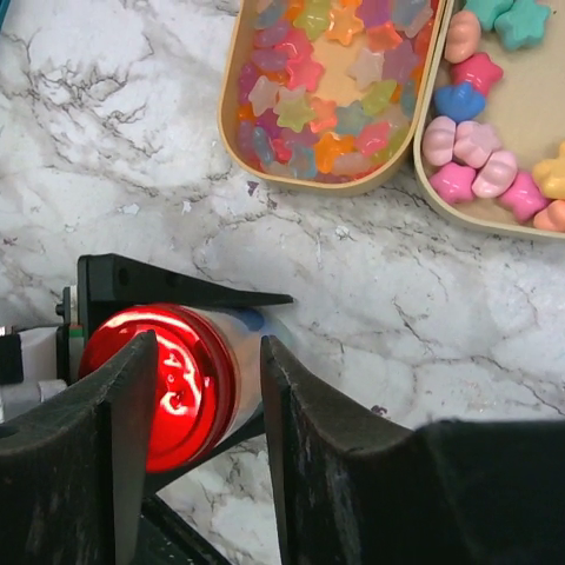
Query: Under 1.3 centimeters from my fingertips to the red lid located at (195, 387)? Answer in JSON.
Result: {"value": false}
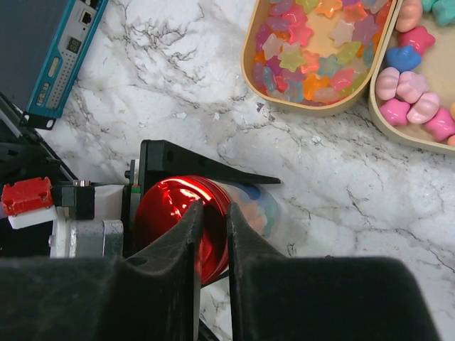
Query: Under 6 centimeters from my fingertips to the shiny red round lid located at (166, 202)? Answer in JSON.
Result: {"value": true}
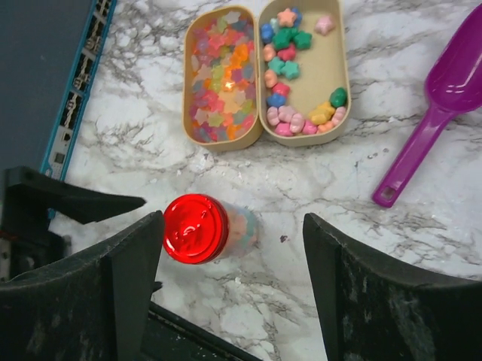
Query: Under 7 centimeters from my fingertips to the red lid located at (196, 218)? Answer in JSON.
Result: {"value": false}
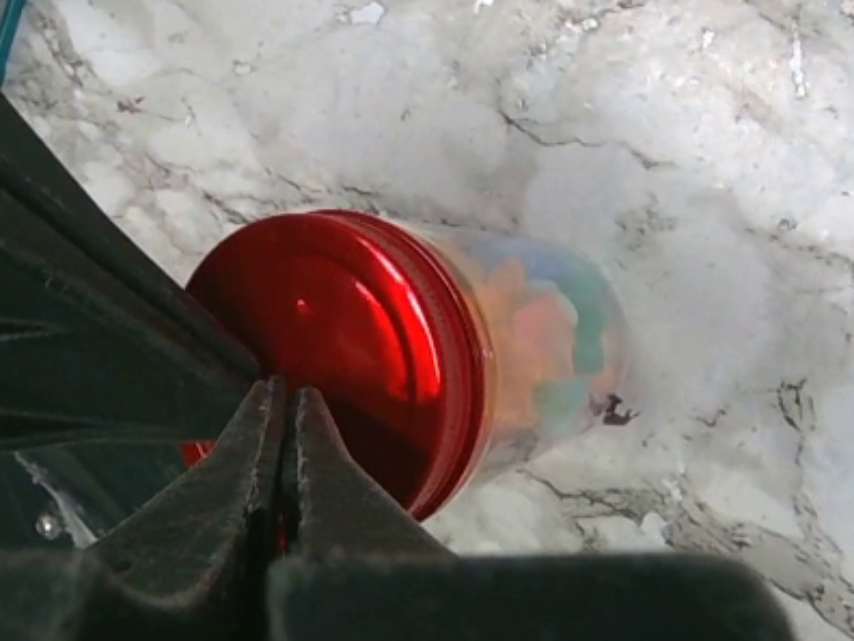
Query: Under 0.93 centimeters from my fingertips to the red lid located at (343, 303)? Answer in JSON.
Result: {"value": false}
